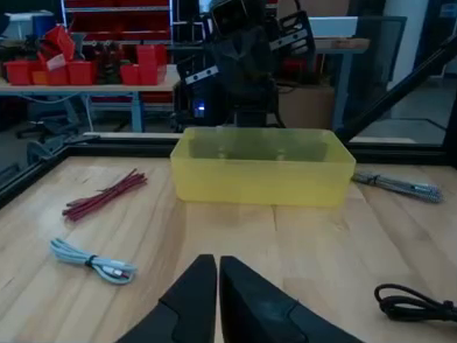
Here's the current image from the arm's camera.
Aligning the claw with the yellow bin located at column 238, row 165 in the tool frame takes 58 mm right and 62 mm down.
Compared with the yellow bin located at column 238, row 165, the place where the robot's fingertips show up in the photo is lower.
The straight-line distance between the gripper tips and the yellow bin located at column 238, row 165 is 423 mm.
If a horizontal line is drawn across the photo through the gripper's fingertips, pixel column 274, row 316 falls below it.
